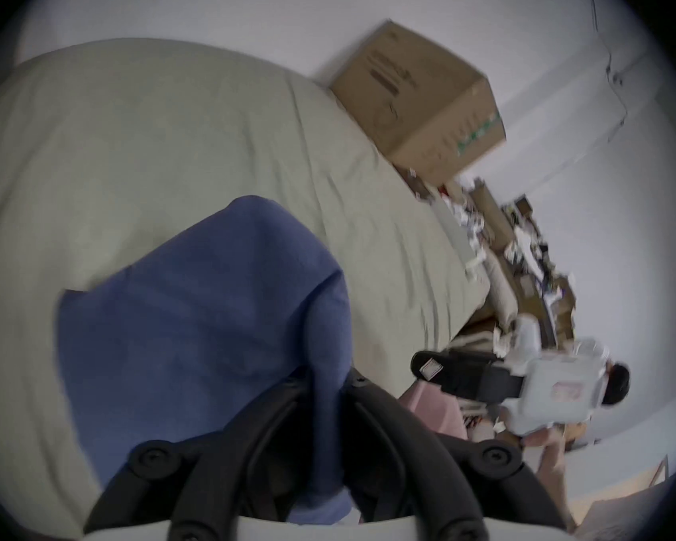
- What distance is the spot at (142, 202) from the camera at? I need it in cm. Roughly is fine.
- That's 18 cm.
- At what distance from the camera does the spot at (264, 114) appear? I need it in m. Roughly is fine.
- 0.40 m.
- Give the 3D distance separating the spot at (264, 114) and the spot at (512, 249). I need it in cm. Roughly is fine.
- About 189 cm.
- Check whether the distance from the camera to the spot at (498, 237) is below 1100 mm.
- Nope.
